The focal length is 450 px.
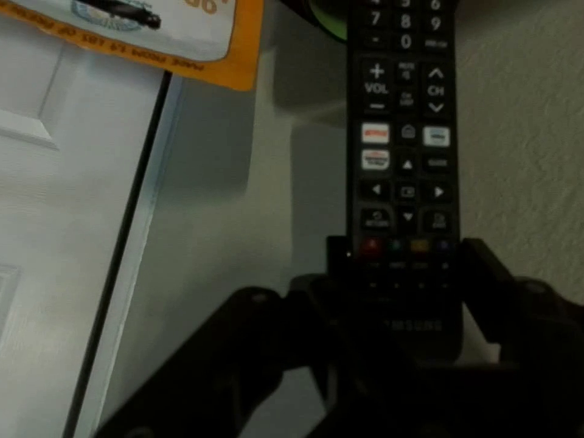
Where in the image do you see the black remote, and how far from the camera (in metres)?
[407, 146], 0.161 metres

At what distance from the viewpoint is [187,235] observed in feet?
1.843

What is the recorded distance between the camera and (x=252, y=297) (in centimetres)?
11.7

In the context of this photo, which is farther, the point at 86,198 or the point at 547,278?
the point at 86,198

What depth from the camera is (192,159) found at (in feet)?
2.027

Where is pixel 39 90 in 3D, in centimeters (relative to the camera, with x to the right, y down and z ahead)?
(-39.3, -20.0, 72.7)

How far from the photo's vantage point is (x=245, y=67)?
0.750 feet

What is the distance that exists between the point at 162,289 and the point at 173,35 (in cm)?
41.0

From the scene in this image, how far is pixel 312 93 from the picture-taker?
41.4 centimetres

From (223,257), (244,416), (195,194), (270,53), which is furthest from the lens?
(195,194)

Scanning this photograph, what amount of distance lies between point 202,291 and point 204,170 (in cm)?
16.5

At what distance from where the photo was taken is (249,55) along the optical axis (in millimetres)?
235

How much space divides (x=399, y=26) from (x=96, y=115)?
2.262 feet

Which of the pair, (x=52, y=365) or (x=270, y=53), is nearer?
(x=270, y=53)

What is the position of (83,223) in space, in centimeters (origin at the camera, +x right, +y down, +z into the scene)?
(-32.0, 0.7, 71.2)

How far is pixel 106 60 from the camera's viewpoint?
771 mm

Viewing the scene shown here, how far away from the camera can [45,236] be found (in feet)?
2.269

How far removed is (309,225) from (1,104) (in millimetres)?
594
